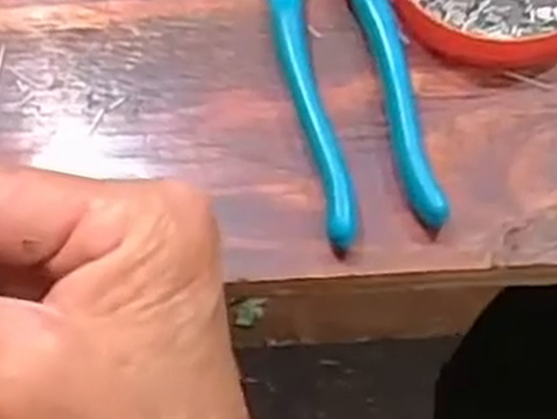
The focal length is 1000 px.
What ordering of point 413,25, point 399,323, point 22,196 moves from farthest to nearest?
point 399,323, point 413,25, point 22,196

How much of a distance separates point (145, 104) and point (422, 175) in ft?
0.330

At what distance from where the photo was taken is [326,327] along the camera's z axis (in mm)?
1120

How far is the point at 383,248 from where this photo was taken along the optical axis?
0.320 metres

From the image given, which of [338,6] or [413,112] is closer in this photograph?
[413,112]

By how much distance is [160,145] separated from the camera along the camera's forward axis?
0.343m

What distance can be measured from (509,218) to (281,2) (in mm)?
110

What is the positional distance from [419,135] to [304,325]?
2.654ft

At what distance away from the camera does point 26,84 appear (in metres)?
0.355

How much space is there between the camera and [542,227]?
0.320 m

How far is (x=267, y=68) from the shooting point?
1.165 feet

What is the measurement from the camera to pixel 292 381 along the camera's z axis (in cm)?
110.0

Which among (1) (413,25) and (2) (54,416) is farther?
(1) (413,25)

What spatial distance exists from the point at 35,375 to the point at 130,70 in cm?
17.9

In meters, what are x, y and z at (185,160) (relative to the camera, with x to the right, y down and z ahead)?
(-0.031, -0.017, 0.340)

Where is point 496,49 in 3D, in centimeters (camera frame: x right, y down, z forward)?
(7.6, -5.6, 34.8)

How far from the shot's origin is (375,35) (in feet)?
1.124

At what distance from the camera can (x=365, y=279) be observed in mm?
318

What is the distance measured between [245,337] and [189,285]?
918mm

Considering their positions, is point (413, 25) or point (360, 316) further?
point (360, 316)

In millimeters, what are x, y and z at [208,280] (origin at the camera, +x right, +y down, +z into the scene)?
(-15, 16, 222)

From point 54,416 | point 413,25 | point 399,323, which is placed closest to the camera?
point 54,416
